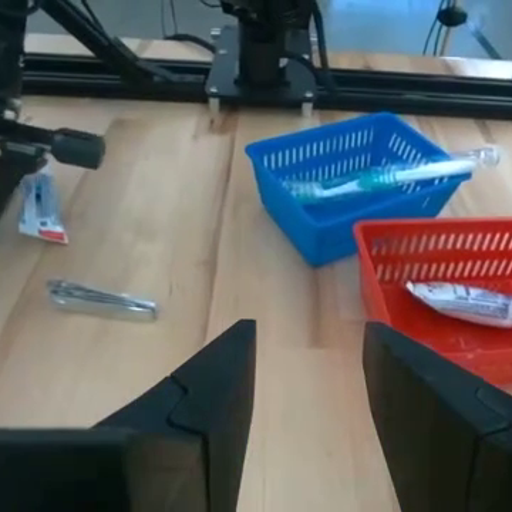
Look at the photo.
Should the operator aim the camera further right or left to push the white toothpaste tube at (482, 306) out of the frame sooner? left
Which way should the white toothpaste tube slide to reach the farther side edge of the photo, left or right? left
